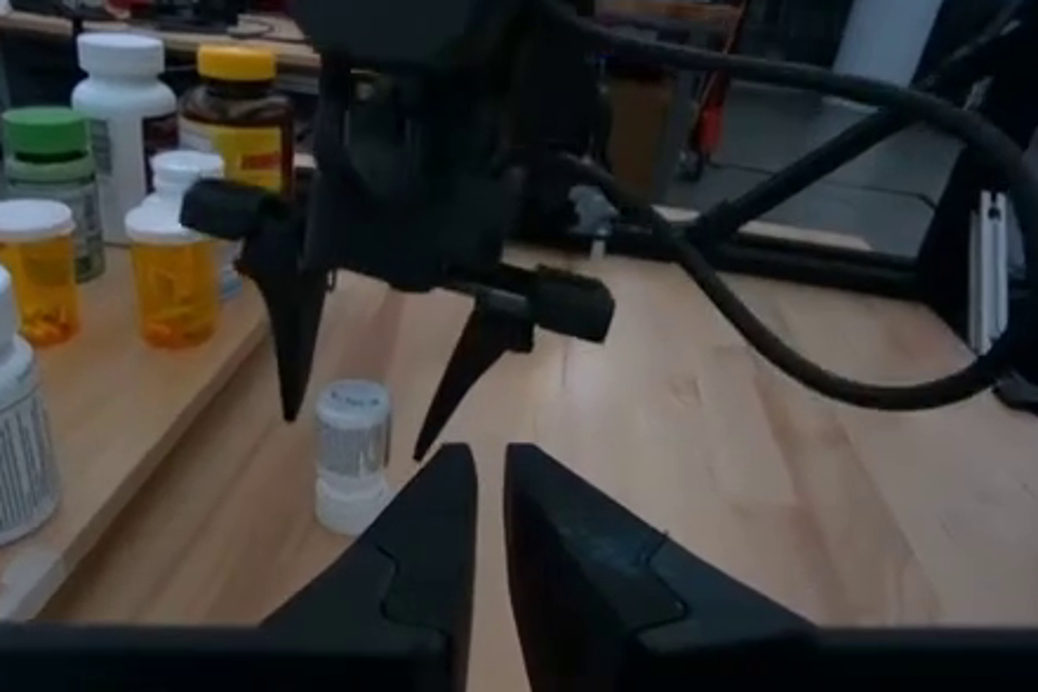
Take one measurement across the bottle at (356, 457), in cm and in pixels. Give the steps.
Physical size ≈ 3.1 cm
Edges: (318, 457), (387, 457)
Size in the image = 387 − 318 = 69 px
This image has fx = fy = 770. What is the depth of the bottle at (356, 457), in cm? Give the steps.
Distance from the camera = focal length × physical size / size in the image = 770 × 3.1 / 69 = 34.6 cm
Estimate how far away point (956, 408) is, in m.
0.529
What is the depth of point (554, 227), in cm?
73.4
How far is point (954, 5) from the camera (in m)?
4.191
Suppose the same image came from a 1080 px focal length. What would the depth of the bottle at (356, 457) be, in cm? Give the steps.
Distance from the camera = focal length × physical size / size in the image = 1080 × 3.1 / 69 = 48.5 cm
